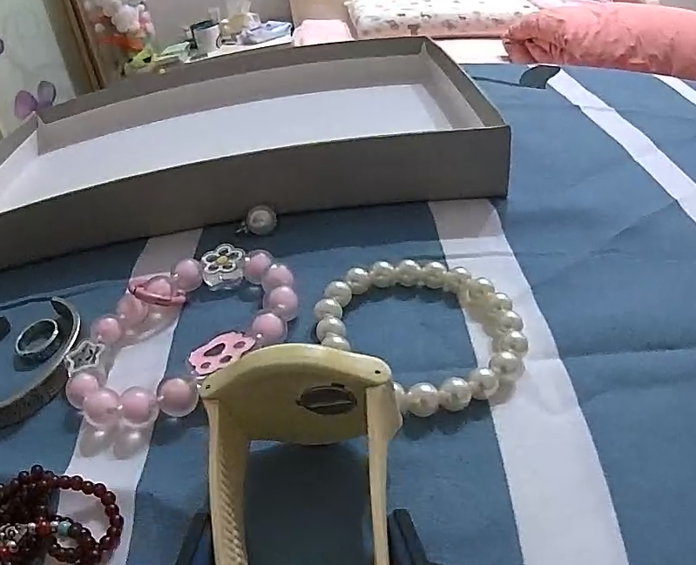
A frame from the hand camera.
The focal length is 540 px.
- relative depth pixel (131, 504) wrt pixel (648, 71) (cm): -84.2
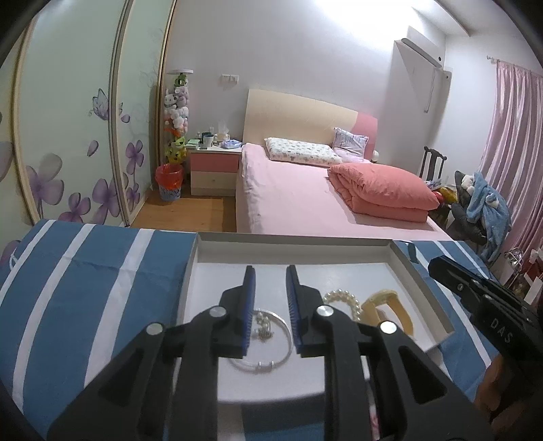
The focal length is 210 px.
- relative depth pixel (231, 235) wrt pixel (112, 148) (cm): -72.9
